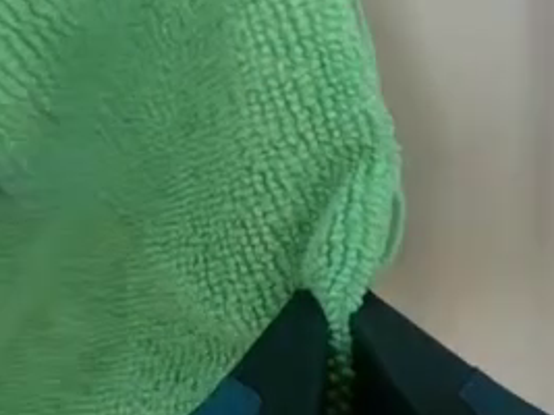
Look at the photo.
Q: Need the closer of point 316,227 and point 50,328 to the camera. Tell me briefly.
A: That would be point 316,227.
Q: In terms of distance to the camera, which is greater: point 63,272 or point 301,144? Tell me briefly.
A: It would be point 63,272.
Q: From where this photo was taken, how far away is the green towel @ 75,175? Tell me briefly.
A: That's 125 mm.
Q: I'd like the distance from the camera to point 38,200. Tell me briefly.
A: About 126 mm from the camera.
Q: Between point 239,44 and point 214,413, what's closest to the camera? Tell me briefly.
A: Point 214,413 is nearer.
Q: Distance of the green towel @ 75,175 relative to point 239,44? Tell me briefly.
A: It comes to 41 mm.
